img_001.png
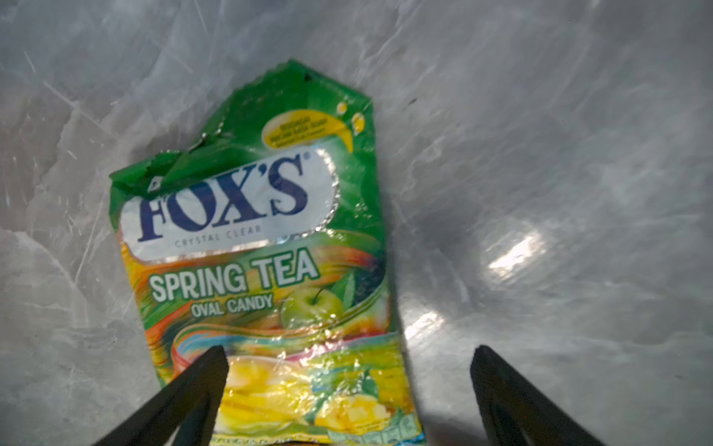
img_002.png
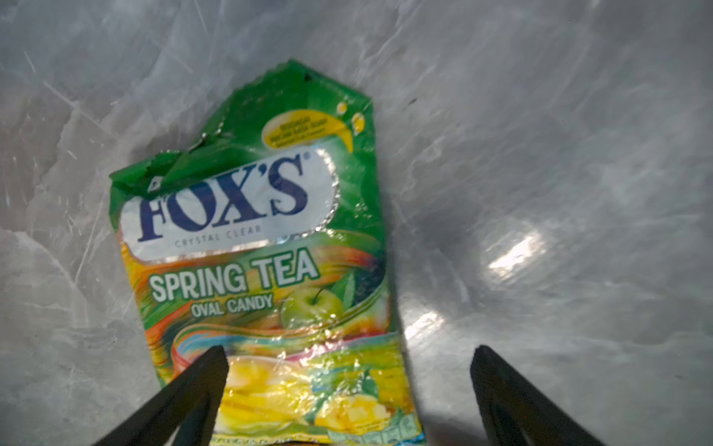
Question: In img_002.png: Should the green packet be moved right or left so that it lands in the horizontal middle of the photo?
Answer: right

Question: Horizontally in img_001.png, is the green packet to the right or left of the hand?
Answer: left

